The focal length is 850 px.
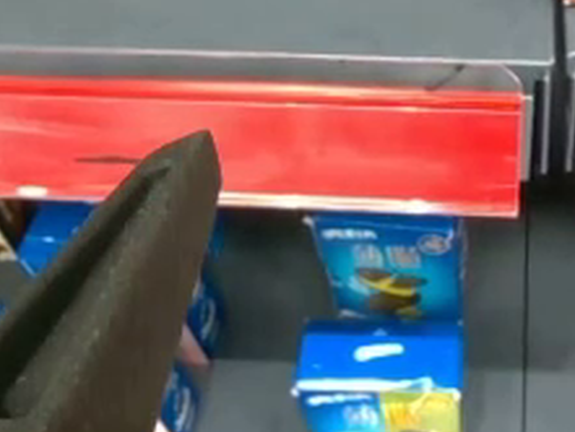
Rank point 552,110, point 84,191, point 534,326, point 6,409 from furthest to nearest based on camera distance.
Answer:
point 534,326
point 84,191
point 552,110
point 6,409

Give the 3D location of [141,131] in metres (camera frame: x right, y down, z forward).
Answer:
(-0.043, -0.026, 0.280)

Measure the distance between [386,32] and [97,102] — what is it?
0.295 feet

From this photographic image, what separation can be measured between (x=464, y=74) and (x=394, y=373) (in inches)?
11.91

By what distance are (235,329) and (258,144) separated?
1.471ft

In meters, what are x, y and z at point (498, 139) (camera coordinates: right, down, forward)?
(0.064, -0.023, 0.253)

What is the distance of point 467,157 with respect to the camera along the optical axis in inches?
10.23

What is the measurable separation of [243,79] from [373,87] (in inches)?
1.65

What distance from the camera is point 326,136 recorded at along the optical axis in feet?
0.875

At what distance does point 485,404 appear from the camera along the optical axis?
2.081 feet

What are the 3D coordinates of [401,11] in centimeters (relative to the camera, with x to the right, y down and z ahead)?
(3.7, -6.6, 27.2)

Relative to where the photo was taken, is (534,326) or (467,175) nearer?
(467,175)

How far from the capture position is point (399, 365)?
524mm

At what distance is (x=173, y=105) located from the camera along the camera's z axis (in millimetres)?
273

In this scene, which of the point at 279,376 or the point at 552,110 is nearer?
the point at 552,110

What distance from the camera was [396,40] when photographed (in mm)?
264

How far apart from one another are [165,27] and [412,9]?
0.079 meters

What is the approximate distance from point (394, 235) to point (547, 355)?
174 millimetres

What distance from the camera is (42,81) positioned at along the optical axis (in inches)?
11.05

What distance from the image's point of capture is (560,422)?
2.012ft

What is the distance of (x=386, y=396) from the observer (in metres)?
0.524

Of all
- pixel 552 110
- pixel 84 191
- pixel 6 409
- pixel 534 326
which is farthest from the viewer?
pixel 534 326
